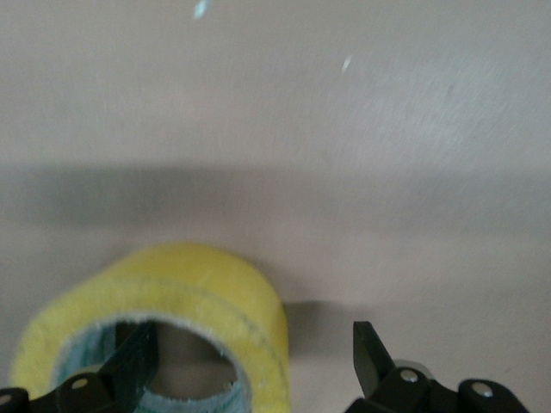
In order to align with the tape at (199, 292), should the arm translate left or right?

Left

